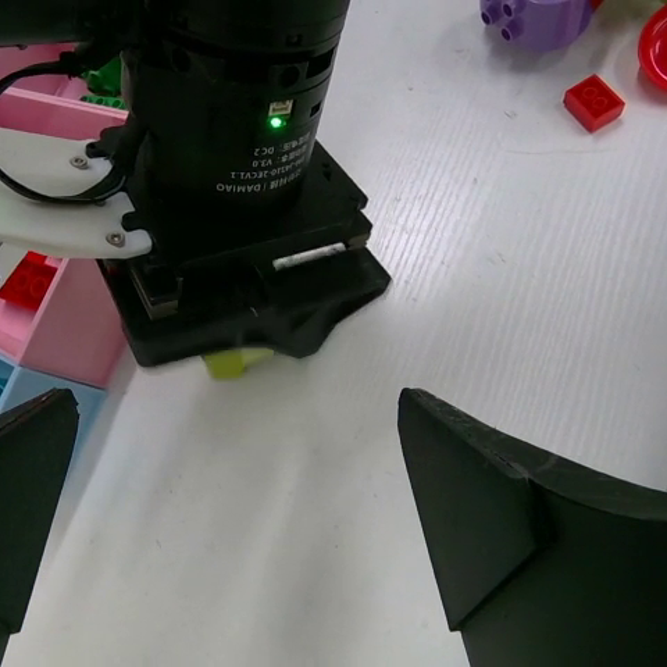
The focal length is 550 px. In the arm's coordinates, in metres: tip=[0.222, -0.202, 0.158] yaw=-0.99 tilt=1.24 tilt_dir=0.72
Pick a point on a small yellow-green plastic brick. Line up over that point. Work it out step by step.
Small yellow-green plastic brick: pixel (229, 364)
Where the gripper would land: (352, 457)
Offset right in the picture ~ -0.063 m
Offset up in the picture ~ 0.053 m
Picture right, in the arm's axes = (cos(yaw), sin(yaw)) = (cos(-0.99), sin(-0.99)) = (0.549, -0.836)
Picture up, in the arm's axes = (-sin(yaw), cos(yaw)) = (0.836, 0.549)
Move = offset right * picture right + offset up * picture up = -0.063 * (0.549, -0.836) + 0.053 * (0.836, 0.549) = (0.010, 0.082) m
New position = tip + move = (0.222, -0.202) + (0.010, 0.082) = (0.232, -0.120) m
Length of the move = sqrt(0.010**2 + 0.082**2) = 0.083 m
Lined up before the move (within 0.02 m)? 0.083 >= 0.02, so no
